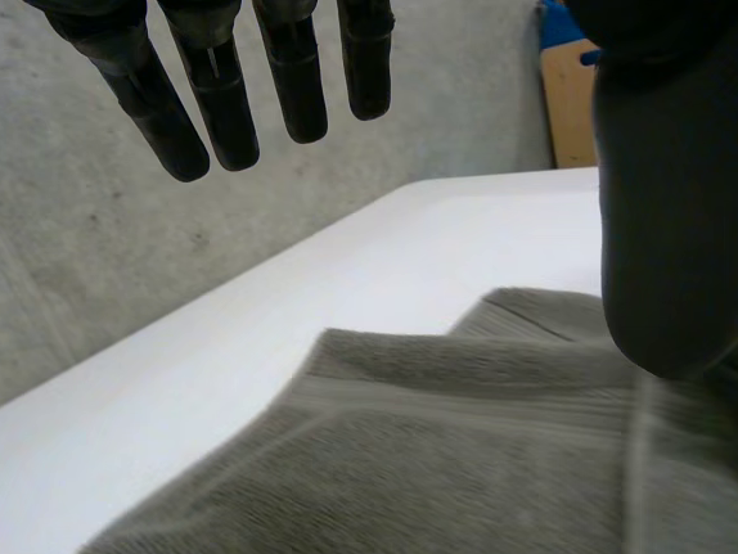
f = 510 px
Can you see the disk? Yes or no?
no
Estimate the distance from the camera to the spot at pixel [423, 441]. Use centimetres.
28.9
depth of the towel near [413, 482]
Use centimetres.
26.5
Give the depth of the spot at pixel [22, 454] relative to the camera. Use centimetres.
44.2
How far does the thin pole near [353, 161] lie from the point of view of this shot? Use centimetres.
no thin pole visible
